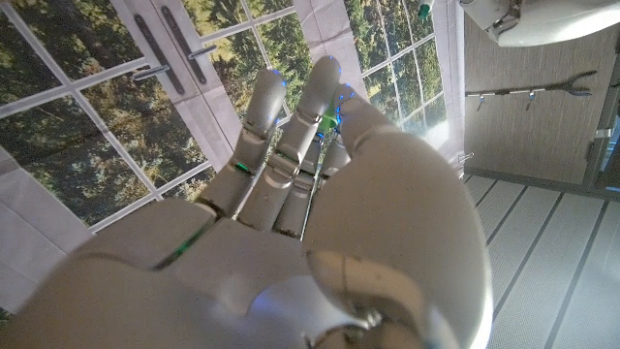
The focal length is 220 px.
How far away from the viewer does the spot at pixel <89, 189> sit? Close to 15.0 inches.
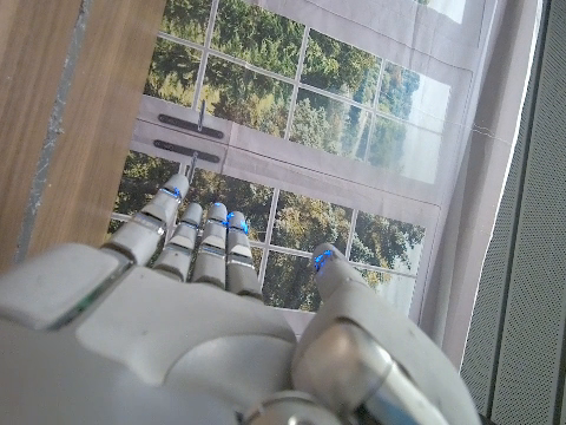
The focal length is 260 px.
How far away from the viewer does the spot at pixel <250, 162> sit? Close to 21.2 inches.
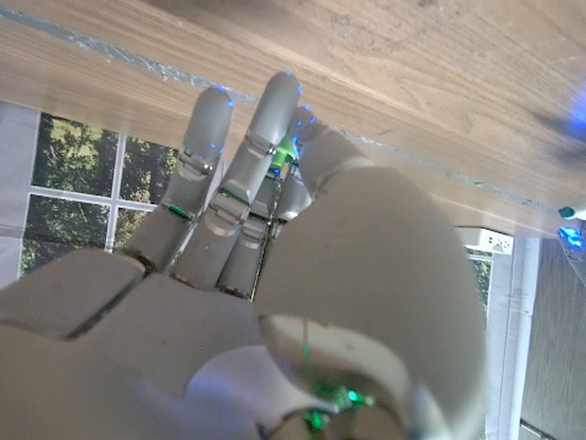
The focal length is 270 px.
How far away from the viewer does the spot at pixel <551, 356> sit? Close to 56.7 inches.
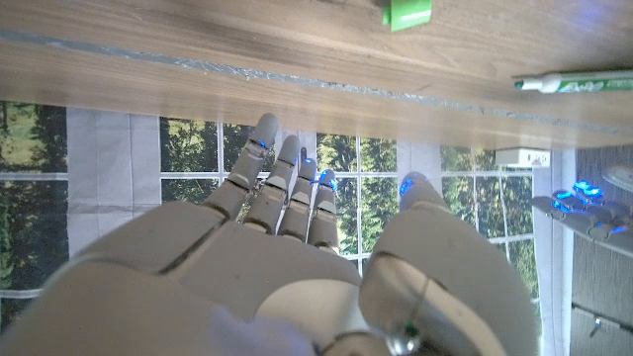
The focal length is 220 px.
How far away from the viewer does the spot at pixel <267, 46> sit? Close to 7.8 inches.
